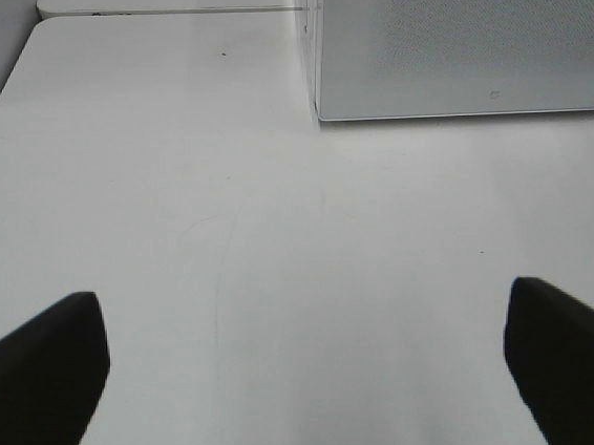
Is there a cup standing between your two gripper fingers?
No, there isn't.
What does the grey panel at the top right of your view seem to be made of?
Possibly metal or laminate
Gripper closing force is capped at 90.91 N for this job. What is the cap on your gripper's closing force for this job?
The closing force is capped at 90.91 N.
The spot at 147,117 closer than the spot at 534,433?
No.
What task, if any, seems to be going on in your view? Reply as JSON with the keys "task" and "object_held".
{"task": "none apparent", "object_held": null}
